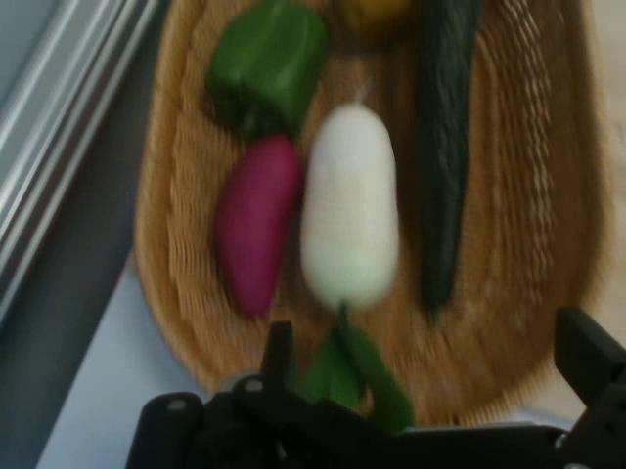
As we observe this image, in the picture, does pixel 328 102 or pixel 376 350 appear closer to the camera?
pixel 376 350

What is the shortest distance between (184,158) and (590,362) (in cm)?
28.7

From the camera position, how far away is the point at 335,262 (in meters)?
0.324

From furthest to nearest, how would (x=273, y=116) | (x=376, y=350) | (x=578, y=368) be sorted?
(x=273, y=116) > (x=376, y=350) > (x=578, y=368)

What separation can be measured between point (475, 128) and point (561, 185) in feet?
0.243

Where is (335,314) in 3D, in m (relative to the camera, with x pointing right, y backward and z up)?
(0.012, -0.334, -0.046)

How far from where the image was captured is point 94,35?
42.6 centimetres

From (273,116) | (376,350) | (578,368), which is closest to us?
(578,368)

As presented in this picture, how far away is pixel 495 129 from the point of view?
38.8 centimetres

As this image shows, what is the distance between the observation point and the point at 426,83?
1.169 feet

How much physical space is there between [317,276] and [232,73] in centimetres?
14.0

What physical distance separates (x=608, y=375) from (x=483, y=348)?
213mm

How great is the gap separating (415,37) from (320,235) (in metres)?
0.183

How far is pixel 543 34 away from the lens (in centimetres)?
37.2

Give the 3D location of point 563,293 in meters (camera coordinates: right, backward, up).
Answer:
(0.136, -0.325, -0.033)

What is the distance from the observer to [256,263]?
0.351m

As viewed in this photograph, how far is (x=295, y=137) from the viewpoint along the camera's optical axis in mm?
394

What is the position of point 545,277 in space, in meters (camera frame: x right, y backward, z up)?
(0.133, -0.342, -0.025)

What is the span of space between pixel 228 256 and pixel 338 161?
0.285 ft

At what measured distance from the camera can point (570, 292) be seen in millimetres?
321

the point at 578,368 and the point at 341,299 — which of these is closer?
the point at 578,368

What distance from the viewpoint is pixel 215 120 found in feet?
1.302
